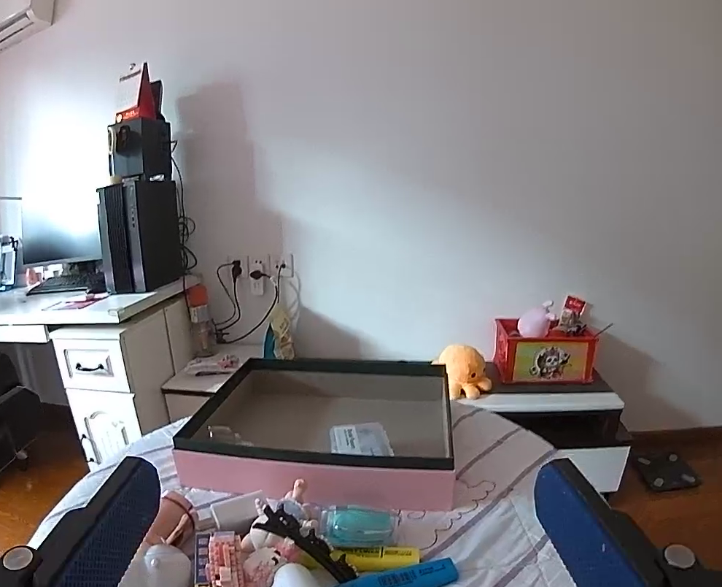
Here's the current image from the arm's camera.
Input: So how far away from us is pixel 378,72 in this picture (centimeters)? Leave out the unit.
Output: 146.7
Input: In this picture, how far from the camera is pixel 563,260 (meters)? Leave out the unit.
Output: 1.516
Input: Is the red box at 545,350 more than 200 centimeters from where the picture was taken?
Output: No
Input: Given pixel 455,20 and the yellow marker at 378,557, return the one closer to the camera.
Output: yellow marker at 378,557
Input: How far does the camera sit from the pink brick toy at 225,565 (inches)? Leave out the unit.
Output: 10.4
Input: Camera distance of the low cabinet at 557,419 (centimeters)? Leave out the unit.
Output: 126.9
